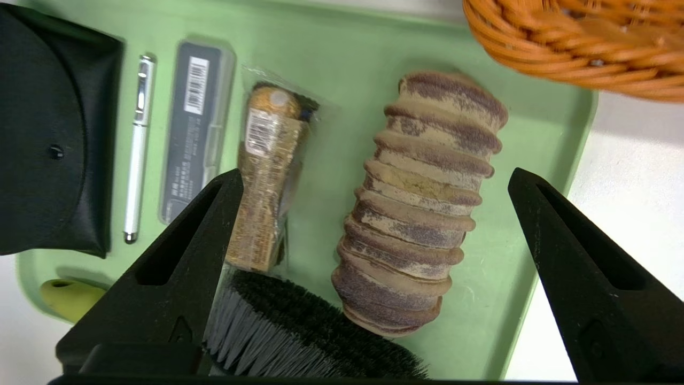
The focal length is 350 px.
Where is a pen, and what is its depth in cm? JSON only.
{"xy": [146, 70], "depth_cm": 24.6}
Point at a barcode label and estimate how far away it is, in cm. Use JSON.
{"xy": [198, 67], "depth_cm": 22.2}
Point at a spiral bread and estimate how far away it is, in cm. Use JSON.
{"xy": [409, 222], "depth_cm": 18.0}
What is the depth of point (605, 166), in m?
0.199
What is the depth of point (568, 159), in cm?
19.6
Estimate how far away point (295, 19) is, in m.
0.221
